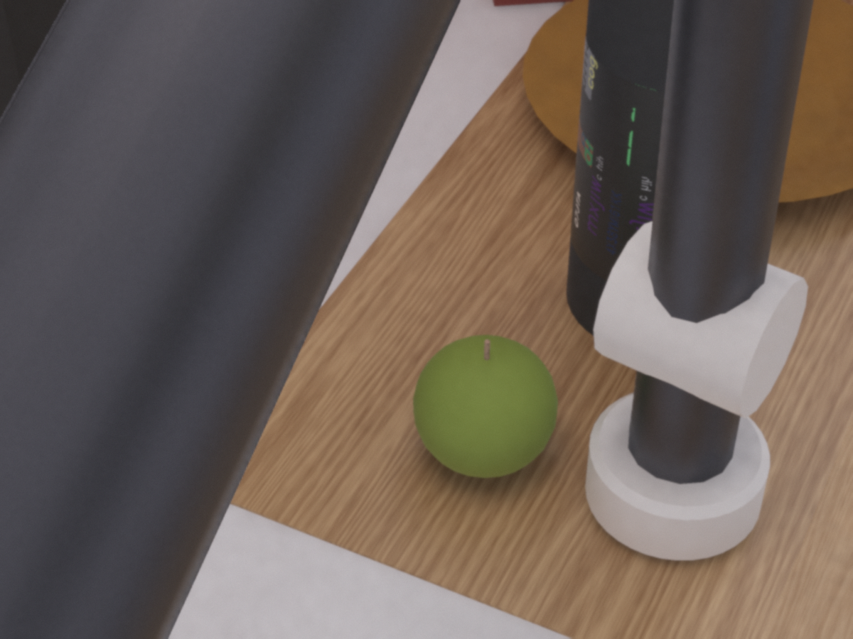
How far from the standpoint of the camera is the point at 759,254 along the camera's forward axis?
57.1 cm

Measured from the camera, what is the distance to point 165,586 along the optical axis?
17.2 cm

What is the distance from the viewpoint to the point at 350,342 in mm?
768

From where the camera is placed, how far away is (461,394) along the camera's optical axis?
0.665 meters

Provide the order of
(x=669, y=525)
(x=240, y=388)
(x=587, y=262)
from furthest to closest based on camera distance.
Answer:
(x=587, y=262), (x=669, y=525), (x=240, y=388)

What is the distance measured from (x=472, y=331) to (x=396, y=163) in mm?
147

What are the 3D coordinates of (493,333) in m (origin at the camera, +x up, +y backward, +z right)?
(-0.007, -0.773, 0.034)

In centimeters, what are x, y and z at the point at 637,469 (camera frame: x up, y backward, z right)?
(-6.4, -66.0, 9.0)

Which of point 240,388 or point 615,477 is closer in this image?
point 240,388

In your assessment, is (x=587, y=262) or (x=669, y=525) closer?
(x=669, y=525)

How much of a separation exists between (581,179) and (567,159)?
154mm

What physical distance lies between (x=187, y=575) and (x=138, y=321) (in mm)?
31

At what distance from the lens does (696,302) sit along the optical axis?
1.911 ft

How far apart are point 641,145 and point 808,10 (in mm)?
183

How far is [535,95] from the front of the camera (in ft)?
2.915

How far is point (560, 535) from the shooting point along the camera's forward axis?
678 millimetres

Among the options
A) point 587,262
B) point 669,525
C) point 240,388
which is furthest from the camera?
point 587,262

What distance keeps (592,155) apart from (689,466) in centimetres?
15.4

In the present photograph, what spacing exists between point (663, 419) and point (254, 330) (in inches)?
18.55

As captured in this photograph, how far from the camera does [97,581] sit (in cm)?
16.3

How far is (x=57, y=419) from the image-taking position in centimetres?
16.3

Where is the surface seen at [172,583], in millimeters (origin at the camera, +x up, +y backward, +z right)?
(-30, -173, -29)

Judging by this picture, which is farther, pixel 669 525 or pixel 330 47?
pixel 669 525
